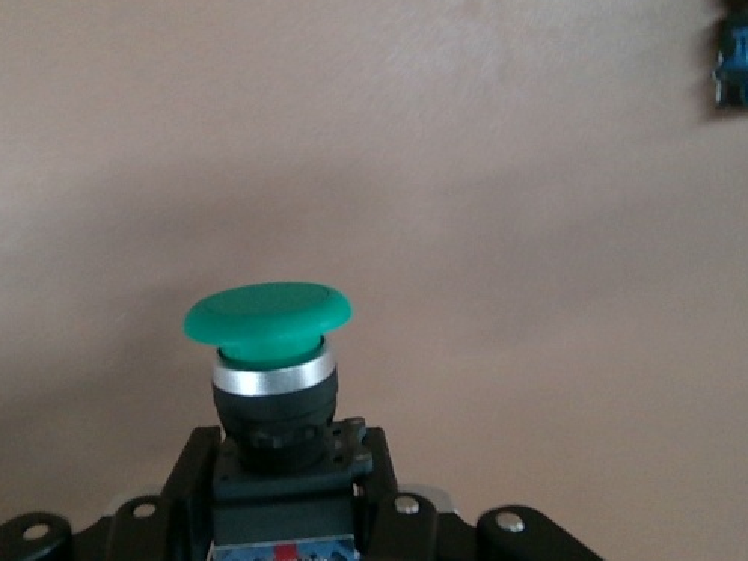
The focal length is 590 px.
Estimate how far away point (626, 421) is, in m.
0.29
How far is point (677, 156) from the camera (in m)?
0.26
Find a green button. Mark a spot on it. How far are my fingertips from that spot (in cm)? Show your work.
Where the fingertips would meet: pixel (287, 457), depth ≈ 16.4 cm
Green button: pixel (267, 326), depth ≈ 12.6 cm
Forward = object depth - fingertip depth = 12.6 - 16.4 = -3.8 cm
Right of the fingertips ≈ -0.2 cm
Down from the fingertips ≈ -4.2 cm
Total distance = √(forward² + right² + down²) = √((-3.8)² + (-0.2)² + (-4.2)²) = 5.7 cm
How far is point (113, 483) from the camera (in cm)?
28.8
